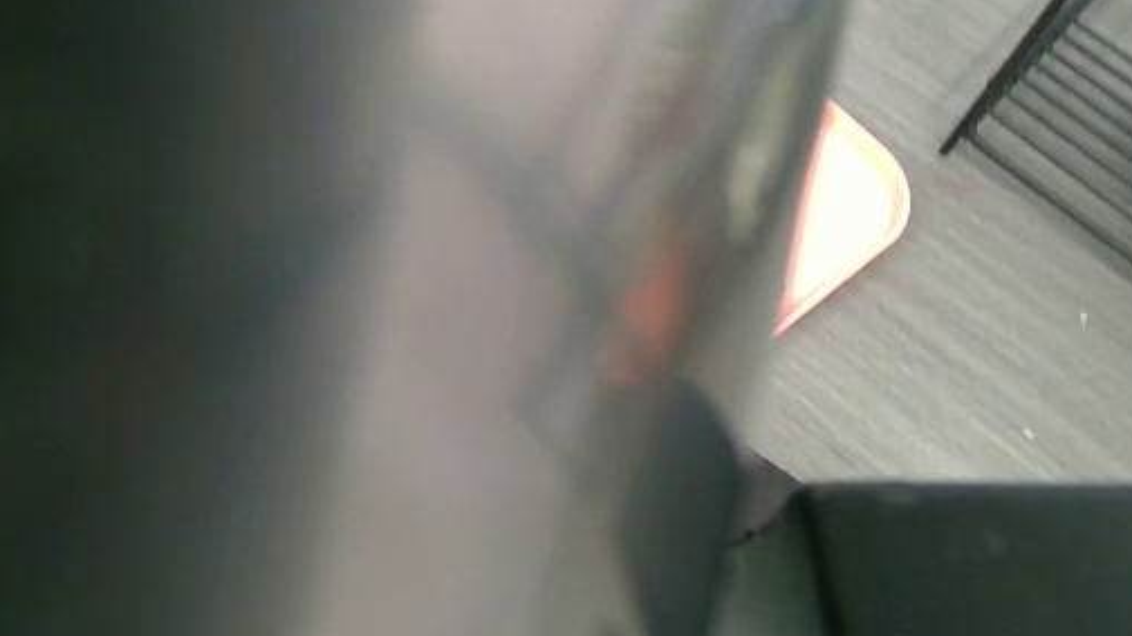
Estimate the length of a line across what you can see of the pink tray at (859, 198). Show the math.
True size: about 4.3 cm
Edge pixels: (801, 218), (894, 241)
Size in the image = sqrt((894 - 801)^2 + (241 - 218)^2) = 96 px
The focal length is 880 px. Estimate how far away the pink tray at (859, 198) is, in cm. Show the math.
Depth = focal length * true size / size in the image = 880 * 4.3 / 96 = 39.4 cm
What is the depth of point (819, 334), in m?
0.37
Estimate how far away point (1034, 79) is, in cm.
43.2
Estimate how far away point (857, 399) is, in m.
0.36
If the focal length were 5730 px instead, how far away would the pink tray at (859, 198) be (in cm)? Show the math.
Depth = focal length * true size / size in the image = 5730 * 4.3 / 96 = 256.7 cm
